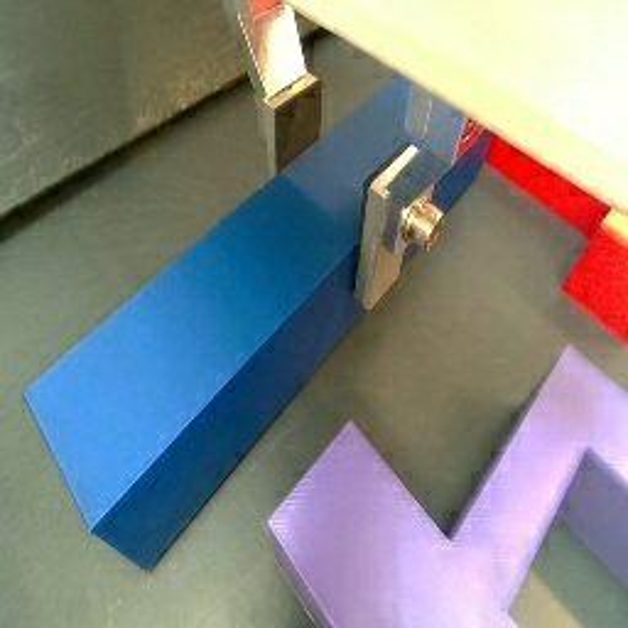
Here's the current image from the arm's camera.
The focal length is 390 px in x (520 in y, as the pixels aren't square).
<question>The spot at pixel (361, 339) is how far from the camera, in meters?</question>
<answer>The depth is 0.154 m.</answer>
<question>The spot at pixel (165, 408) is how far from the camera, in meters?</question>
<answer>The depth is 0.093 m.</answer>
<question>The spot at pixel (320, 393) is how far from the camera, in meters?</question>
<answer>The depth is 0.143 m.</answer>
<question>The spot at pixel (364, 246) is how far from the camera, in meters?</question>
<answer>The depth is 0.117 m.</answer>
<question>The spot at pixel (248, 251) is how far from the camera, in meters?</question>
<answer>The depth is 0.118 m.</answer>
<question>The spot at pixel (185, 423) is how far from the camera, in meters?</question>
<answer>The depth is 0.092 m.</answer>
